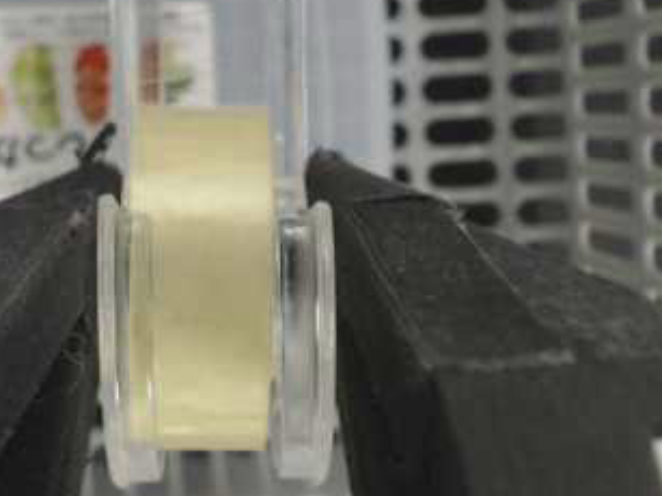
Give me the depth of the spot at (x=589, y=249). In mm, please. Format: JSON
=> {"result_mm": 456}
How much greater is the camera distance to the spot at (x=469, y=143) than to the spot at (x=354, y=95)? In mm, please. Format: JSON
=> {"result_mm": 98}
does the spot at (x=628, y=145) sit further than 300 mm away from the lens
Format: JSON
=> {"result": true}
